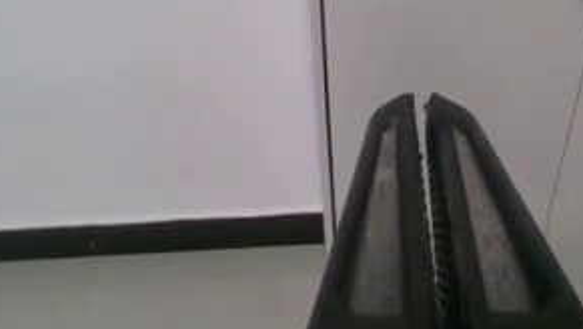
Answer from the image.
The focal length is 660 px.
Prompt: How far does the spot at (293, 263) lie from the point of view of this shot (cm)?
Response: approx. 103.1 centimeters

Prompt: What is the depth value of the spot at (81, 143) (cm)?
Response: approx. 93.6 centimeters

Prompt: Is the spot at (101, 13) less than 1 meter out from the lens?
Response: yes

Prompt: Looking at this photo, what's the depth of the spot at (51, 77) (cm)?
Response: approx. 86.3 centimeters

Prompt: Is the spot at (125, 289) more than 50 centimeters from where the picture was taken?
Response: yes

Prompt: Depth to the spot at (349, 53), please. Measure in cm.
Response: approx. 52.5 centimeters

